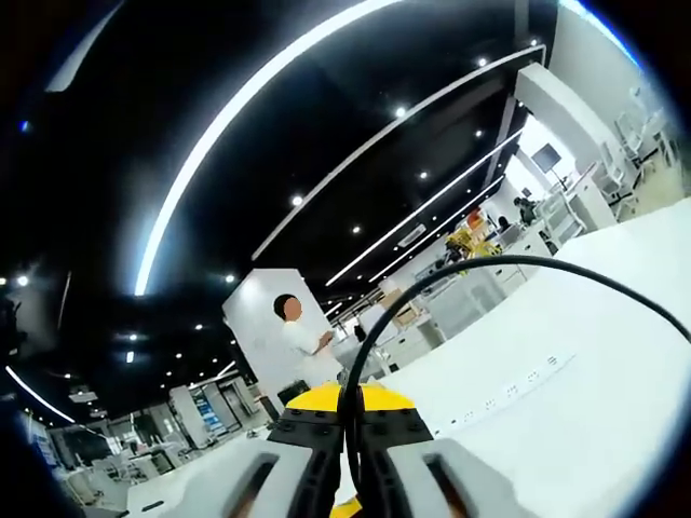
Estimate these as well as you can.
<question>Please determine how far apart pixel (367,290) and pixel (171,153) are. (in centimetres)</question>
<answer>approx 472.0 cm</answer>
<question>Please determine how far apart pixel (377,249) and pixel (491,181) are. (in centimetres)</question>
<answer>approx 373.2 cm</answer>
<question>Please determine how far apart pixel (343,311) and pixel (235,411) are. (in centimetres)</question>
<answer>approx 354.2 cm</answer>
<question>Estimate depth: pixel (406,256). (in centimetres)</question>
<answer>About 521.8 cm.</answer>
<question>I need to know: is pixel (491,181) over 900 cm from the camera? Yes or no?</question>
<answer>no</answer>
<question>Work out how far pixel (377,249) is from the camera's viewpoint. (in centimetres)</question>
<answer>504.8 cm.</answer>
